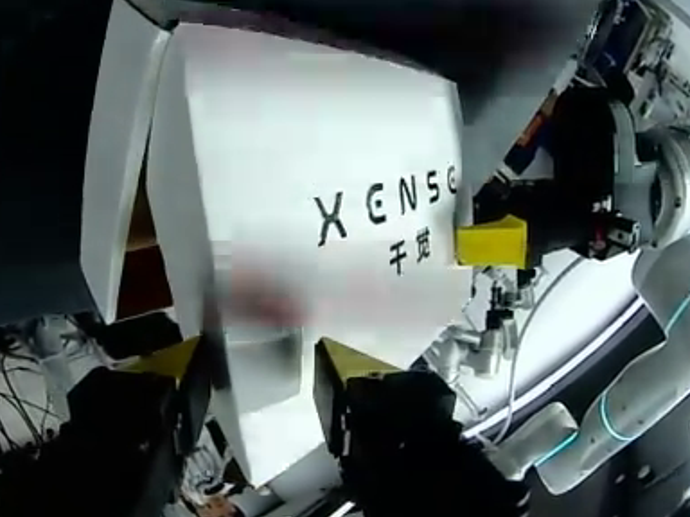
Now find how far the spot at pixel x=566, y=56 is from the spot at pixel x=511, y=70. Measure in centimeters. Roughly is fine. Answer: about 27cm
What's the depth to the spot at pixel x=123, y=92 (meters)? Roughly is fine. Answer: about 0.09m
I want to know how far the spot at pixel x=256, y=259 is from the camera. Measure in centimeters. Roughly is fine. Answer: about 10cm
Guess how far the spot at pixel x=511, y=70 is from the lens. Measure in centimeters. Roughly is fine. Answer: about 37cm
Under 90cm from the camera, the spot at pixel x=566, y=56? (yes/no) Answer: yes
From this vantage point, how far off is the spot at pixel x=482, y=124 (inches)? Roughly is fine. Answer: about 17in
